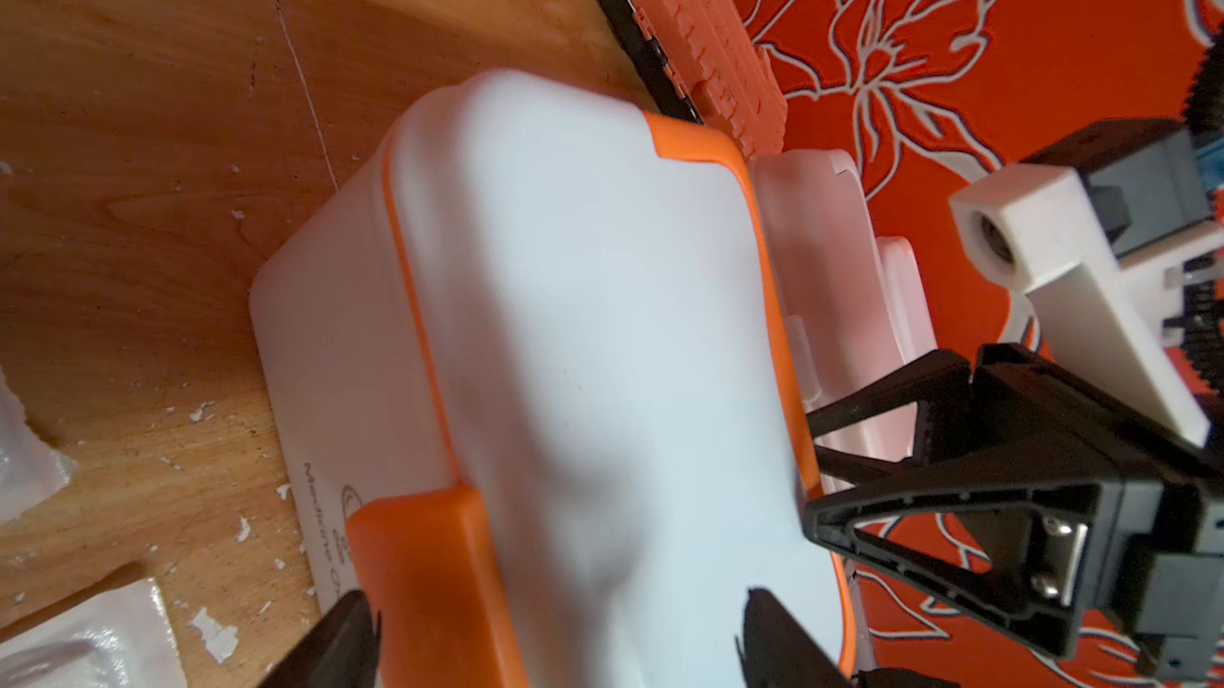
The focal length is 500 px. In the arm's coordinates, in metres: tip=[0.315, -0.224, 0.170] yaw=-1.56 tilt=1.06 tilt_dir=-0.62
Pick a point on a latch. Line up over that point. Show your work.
Latch: pixel (439, 611)
Spot straight below the gripper: (533, 608)
Gap right in the image ≈ -0.011 m
Gap up in the image ≈ -0.001 m
Image right, in the arm's axes = (cos(yaw), sin(yaw)) = (cos(-1.56), sin(-1.56)) = (0.011, -1.000)
Image up, in the arm's axes = (-sin(yaw), cos(yaw)) = (1.000, 0.011)
Move = gap right * image right + gap up * image up = -0.011 * (0.011, -1.000) + (-0.001) * (1.000, 0.011) = (-0.001, 0.011) m
New position = tip + move = (0.315, -0.224) + (-0.001, 0.011) = (0.314, -0.213) m
Distance to move = sqrt((-0.001)^2 + 0.011^2) = 0.011 m
Already lined up (within 0.02 m)? 0.011 < 0.02, so yes
